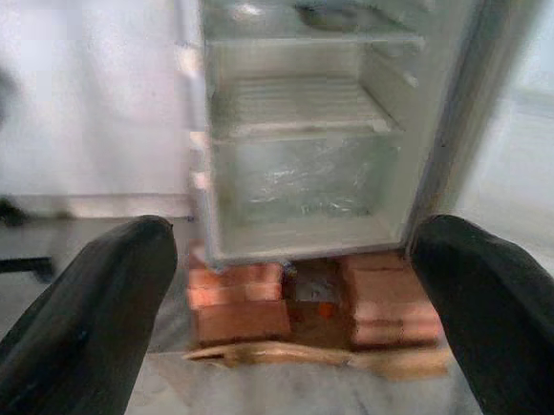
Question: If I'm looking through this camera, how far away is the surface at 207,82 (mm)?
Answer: 590 millimetres

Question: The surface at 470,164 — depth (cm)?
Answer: 58.2 centimetres

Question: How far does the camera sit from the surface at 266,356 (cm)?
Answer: 84.9 centimetres

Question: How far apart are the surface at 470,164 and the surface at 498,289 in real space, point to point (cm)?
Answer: 57.3 centimetres

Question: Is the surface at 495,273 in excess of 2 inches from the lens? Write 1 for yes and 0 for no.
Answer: 1

